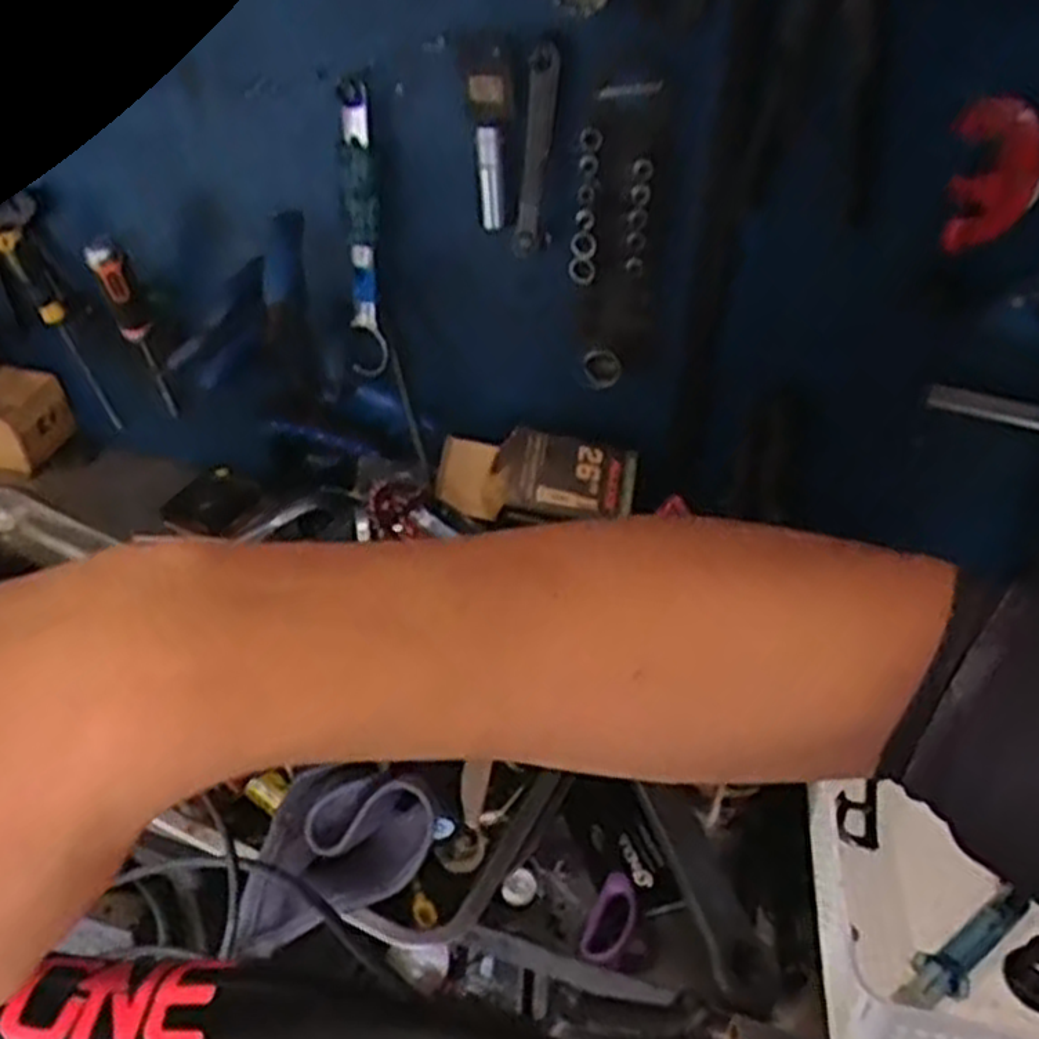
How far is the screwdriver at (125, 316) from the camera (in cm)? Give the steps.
Edges: (94, 240), (179, 410)
Actual size across the view ≈ 18.8 cm
Apparent size = √((179 - 94)² + (410 - 240)²) = 190 px
Focal length ≈ 1010 px
Depth = focal length · actual size / apparent size = 1010 · 18.8 / 190 = 99.9 cm
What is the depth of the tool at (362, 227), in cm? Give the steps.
Edges: (353, 76), (372, 379)
Actual size across the view ≈ 26.7 cm
Apparent size = √((372 - 353)² + (379 - 76)²) = 304 px
Depth = focal length · actual size / apparent size = 1010 · 26.7 / 304 = 88.7 cm
